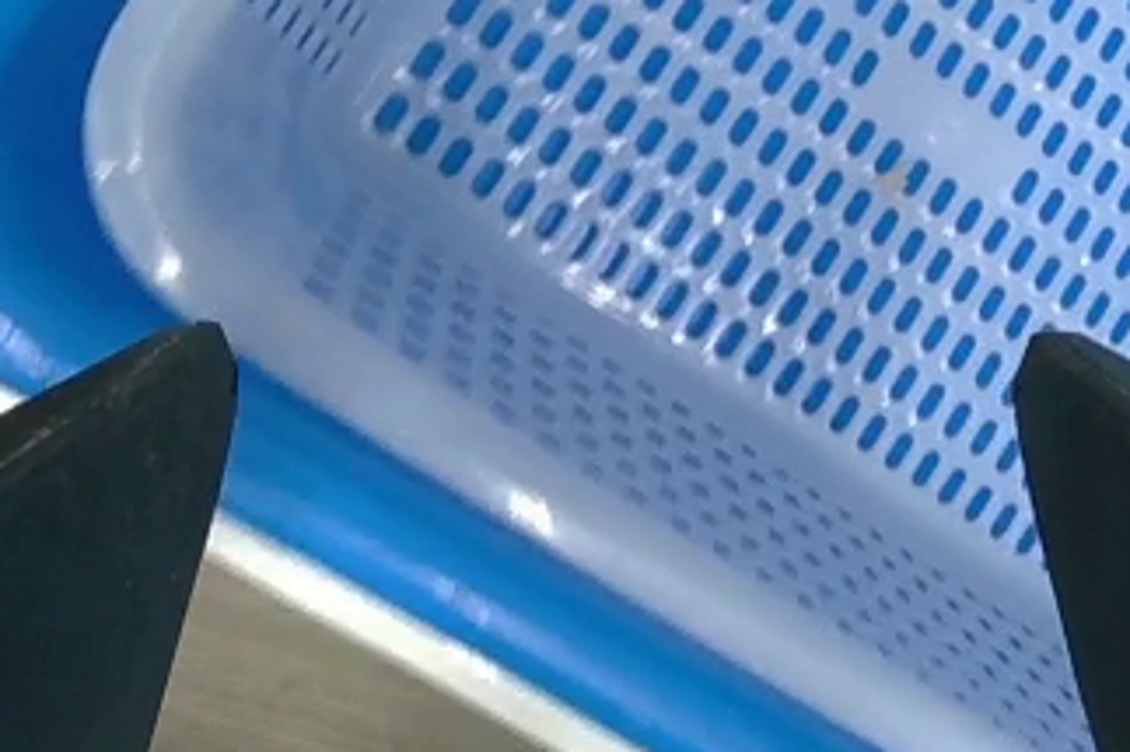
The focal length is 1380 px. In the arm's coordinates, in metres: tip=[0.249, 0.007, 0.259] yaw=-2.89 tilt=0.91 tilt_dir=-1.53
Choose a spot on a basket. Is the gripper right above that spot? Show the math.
Basket: pixel (935, 103)
Where the gripper would land: (447, 277)
Offset right in the picture ≈ 0.136 m
Offset up in the picture ≈ 0.043 m
Picture right, in the arm's axes = (cos(yaw), sin(yaw)) = (cos(-2.89), sin(-2.89)) = (-0.969, -0.249)
Picture up, in the arm's axes = (-sin(yaw), cos(yaw)) = (0.249, -0.969)
Move = offset right × picture right + offset up × picture up = 0.136 × (-0.969, -0.249) + 0.043 × (0.249, -0.969) = (-0.121, -0.076) m
Target = tip + move = (0.249, 0.007) + (-0.121, -0.076) = (0.128, -0.069) m
Length of the move = √((-0.121)² + (-0.076)²) = 0.143 m
Lined up (within 0.02 m)? 0.143 ≥ 0.02, so no
